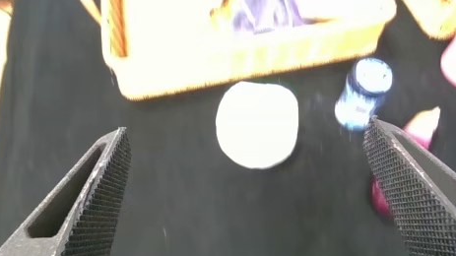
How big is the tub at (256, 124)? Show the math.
Actual span ≈ 10.9 cm
Opposite edges: (257, 83), (257, 168)
Apparent span = 168 − 83 = 85 px
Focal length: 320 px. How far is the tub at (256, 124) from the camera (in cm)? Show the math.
Distance = focal length × actual span ÷ apparent span = 320 × 10.9 ÷ 85 = 41.0 cm
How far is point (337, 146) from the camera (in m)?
0.402
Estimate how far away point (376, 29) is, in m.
0.431
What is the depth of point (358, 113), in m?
0.387
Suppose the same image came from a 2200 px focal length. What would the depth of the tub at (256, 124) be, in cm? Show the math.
Distance = focal length × actual span ÷ apparent span = 2200 × 10.9 ÷ 85 = 282.1 cm
